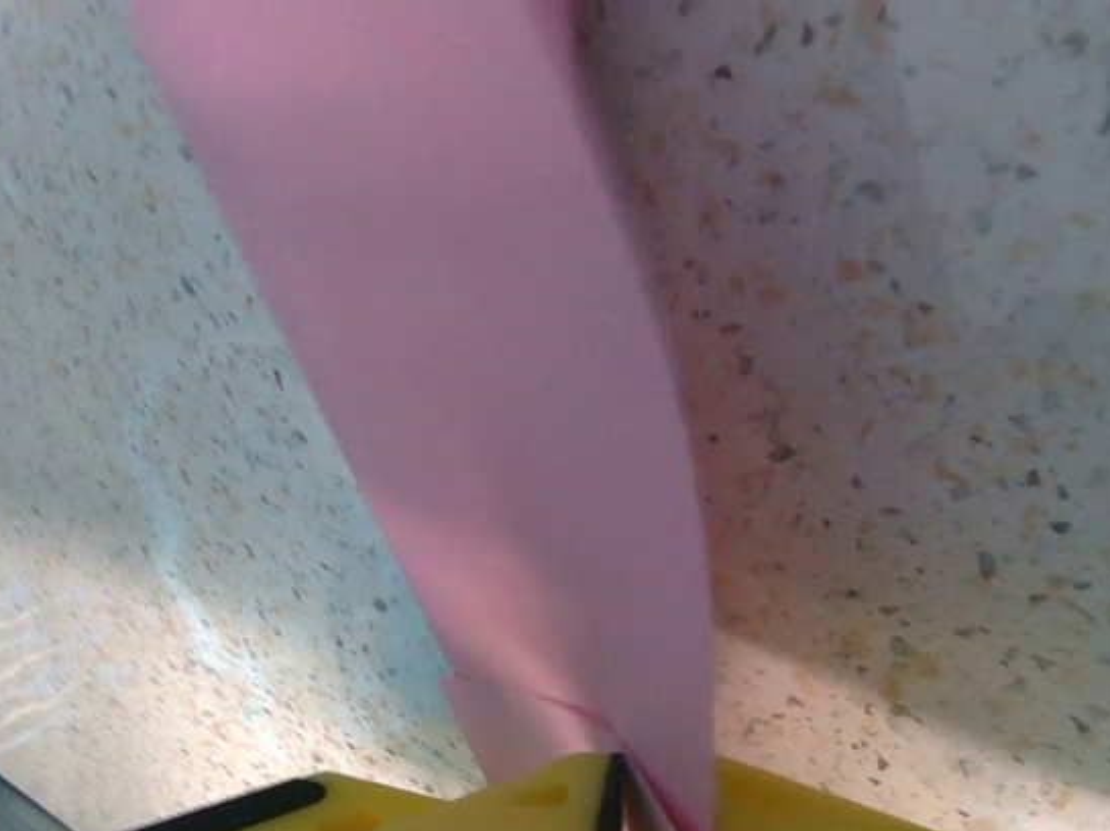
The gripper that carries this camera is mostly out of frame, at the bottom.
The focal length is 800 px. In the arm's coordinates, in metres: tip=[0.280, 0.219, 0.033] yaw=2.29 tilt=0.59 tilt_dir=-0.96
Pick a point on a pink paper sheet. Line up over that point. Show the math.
Pink paper sheet: pixel (404, 172)
Where the gripper would land: (648, 792)
Gap right in the picture: about -0.049 m
Gap up in the picture: about 0.067 m
Picture right, in the arm's axes = (cos(yaw), sin(yaw)) = (cos(2.29), sin(2.29)) = (-0.659, 0.752)
Picture up, in the arm's axes = (-sin(yaw), cos(yaw)) = (-0.752, -0.659)
Move = gap right * picture right + gap up * picture up = -0.049 * (-0.659, 0.752) + 0.067 * (-0.752, -0.659) = (-0.018, -0.081) m
Target = tip + move = (0.280, 0.219) + (-0.018, -0.081) = (0.262, 0.138) m
Distance to move = sqrt((-0.018)^2 + (-0.081)^2) = 0.083 m
Lined up already (within 0.02 m)? 0.083 >= 0.02, so no
